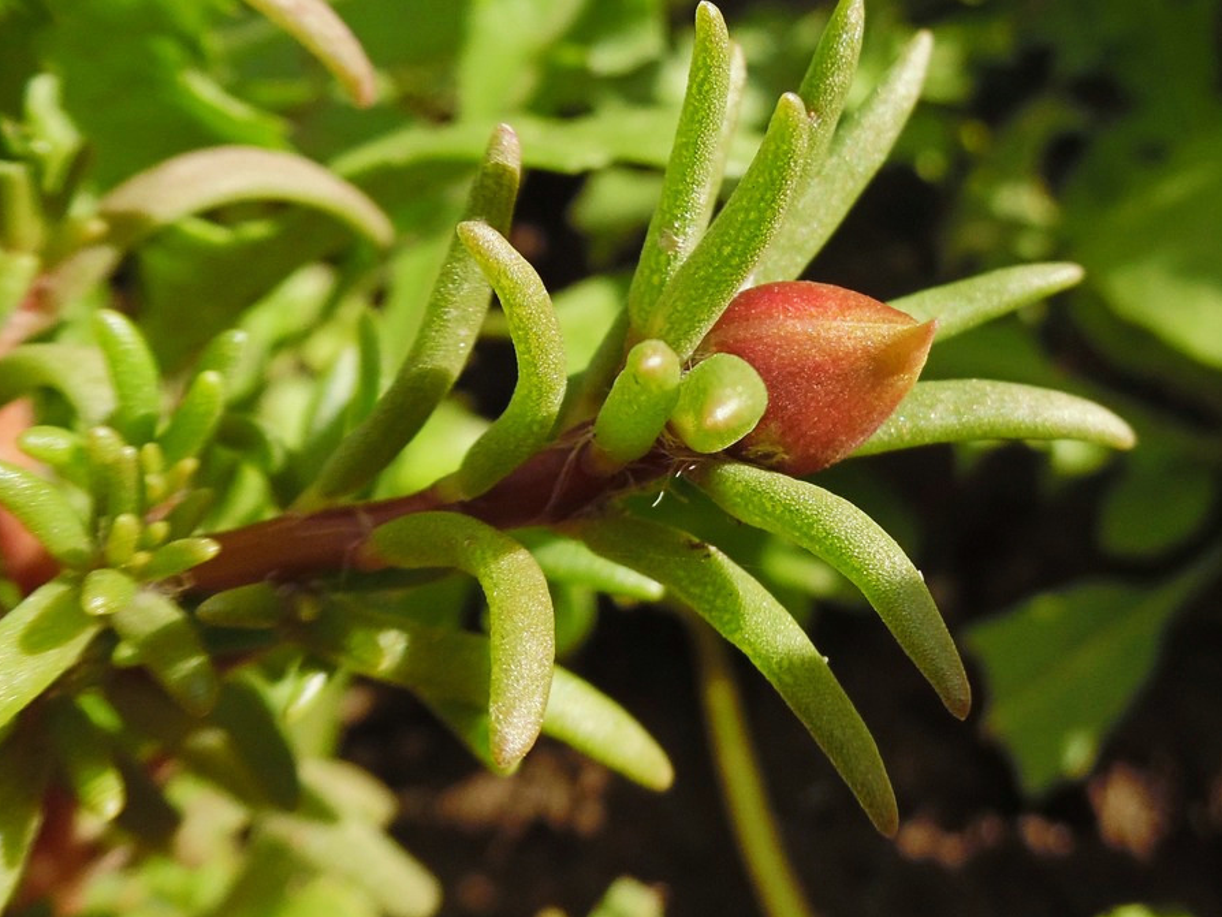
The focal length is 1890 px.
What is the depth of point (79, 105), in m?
0.10
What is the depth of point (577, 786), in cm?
13.8
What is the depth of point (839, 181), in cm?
7.7
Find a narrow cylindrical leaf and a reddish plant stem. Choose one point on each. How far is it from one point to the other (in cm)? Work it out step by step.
Narrow cylindrical leaf: at (429, 339), depth ≈ 7.3 cm
Reddish plant stem: at (353, 524), depth ≈ 7.4 cm
Gap in the image plane ≈ 0.8 cm
Depth gap = 7.4 − 7.3 = 0.1 cm
Total distance = √(gap in the image plane² + depth gap²) = √(0.8² + 0.1²) = 0.8 cm
